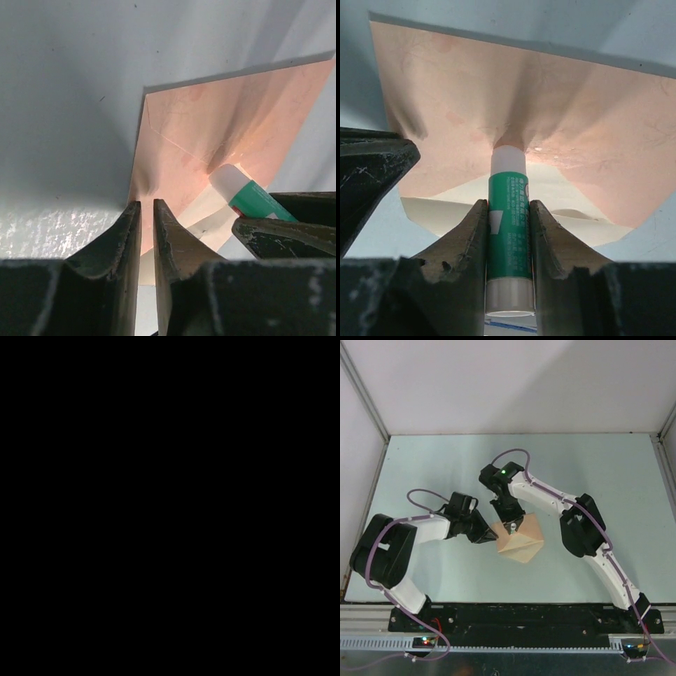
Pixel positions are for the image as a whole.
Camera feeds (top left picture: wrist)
Along the approach axis only, how far from the fingertips to the green-and-white glue stick at (244, 192)? The green-and-white glue stick at (244, 192) lies ahead of the gripper tips, along the gripper axis, by 10 mm.
If I wanted my jaws lined up with the green-and-white glue stick at (244, 192), how far would I slide sideways? The off-center distance of the green-and-white glue stick at (244, 192) from the gripper centerline is 52 mm right.
